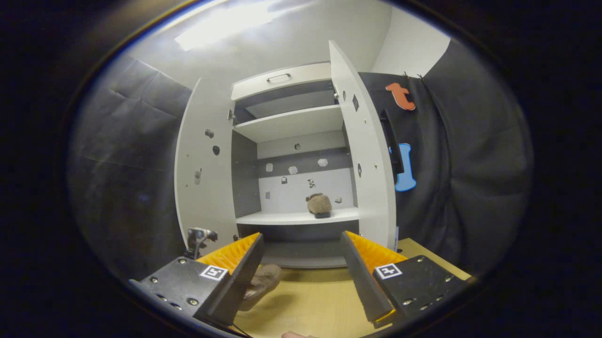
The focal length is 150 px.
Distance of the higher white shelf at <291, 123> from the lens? That's 26.1 inches.
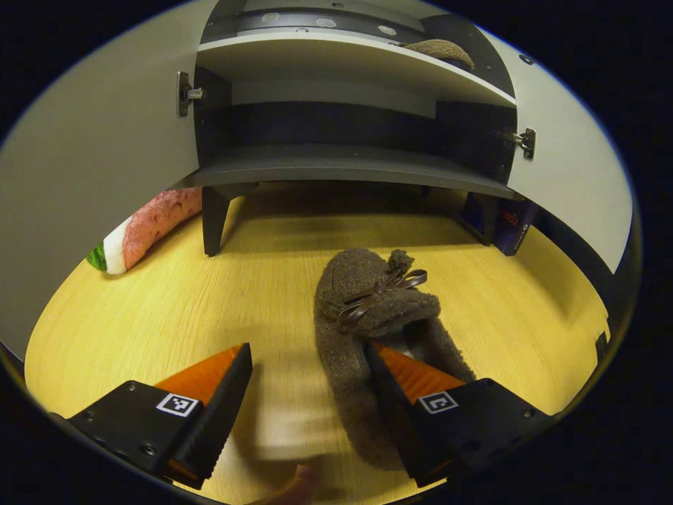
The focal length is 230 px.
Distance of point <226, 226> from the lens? That's 12.4 inches.
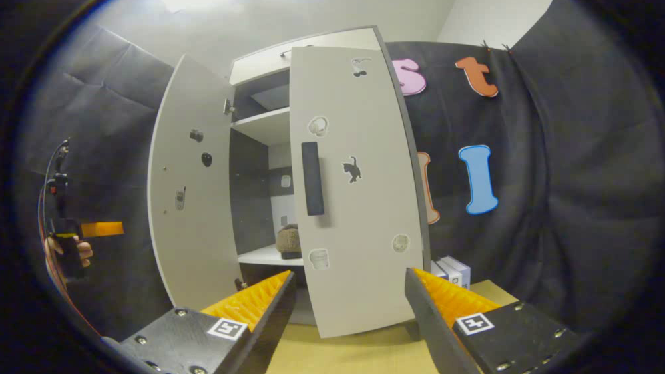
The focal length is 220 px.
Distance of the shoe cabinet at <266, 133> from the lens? That's 28.3 inches.
